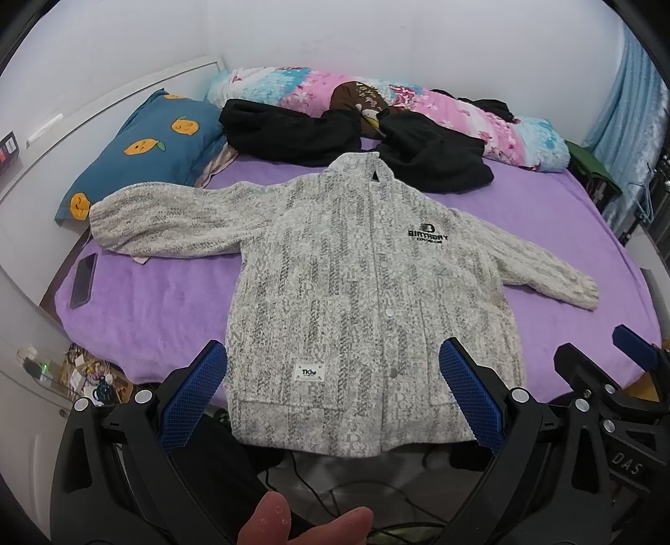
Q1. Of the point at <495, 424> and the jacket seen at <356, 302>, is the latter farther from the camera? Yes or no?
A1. Yes.

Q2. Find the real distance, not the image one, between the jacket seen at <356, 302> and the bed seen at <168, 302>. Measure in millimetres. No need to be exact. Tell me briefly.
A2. I'd say 367 millimetres.

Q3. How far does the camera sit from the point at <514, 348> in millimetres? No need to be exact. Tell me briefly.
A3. It's roughly 396 millimetres from the lens.

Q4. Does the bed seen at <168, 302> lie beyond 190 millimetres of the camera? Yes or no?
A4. Yes.

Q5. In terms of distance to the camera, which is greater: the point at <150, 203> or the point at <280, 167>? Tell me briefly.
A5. The point at <280, 167> is deeper.

